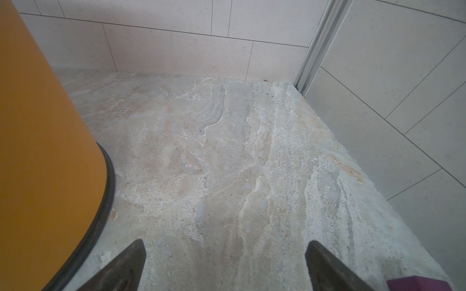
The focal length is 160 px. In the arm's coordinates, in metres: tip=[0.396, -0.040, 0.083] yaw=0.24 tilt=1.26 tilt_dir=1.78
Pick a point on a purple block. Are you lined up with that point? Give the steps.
Purple block: pixel (411, 281)
Where the gripper would land if lowered straight down: (219, 275)
Offset right in the image ≈ 0.163 m
Offset up in the image ≈ -0.004 m
Image right, in the arm's axes = (cos(yaw), sin(yaw)) = (cos(0.24), sin(0.24)) = (0.971, 0.238)
Image up, in the arm's axes = (-sin(yaw), cos(yaw)) = (-0.238, 0.971)
Move = offset right · image right + offset up · image up = 0.163 · (0.971, 0.238) + (-0.004) · (-0.238, 0.971) = (0.159, 0.035) m
Goal = tip + move = (0.396, -0.040) + (0.159, 0.035) = (0.555, -0.005) m
Distance to move = √(0.159² + 0.035²) = 0.163 m
Lined up (within 0.02 m)? 0.163 ≥ 0.02, so no
